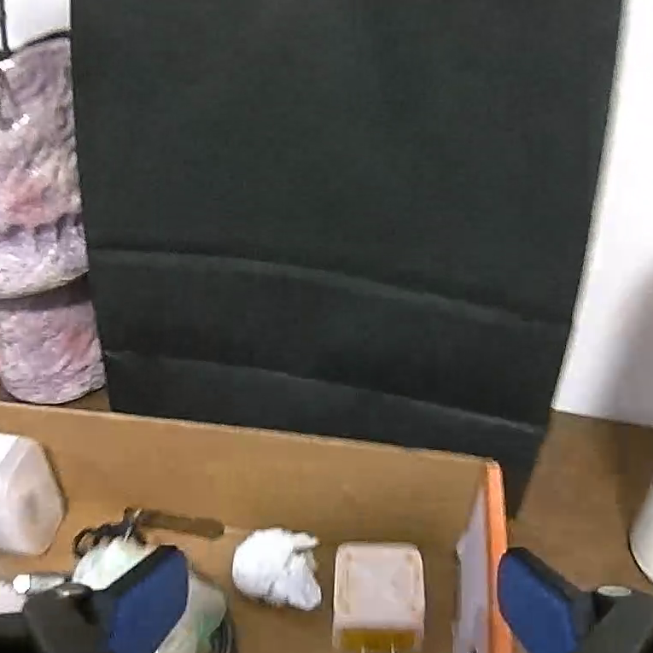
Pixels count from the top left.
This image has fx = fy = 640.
Q1. Suppose a light puff of air blows the tissue wad at pixel column 276, row 565 slightly toward the camera's right. Do the tissue wad at pixel column 276, row 565 and the charger at pixel column 377, row 599 end up closer together or further apart?
A1. Closer together

Q2. Interpolating halfway from the tissue wad at pixel column 276, row 565 toward the charger at pixel column 377, row 599, is the new point to the left or right of where you started?
A2. Right

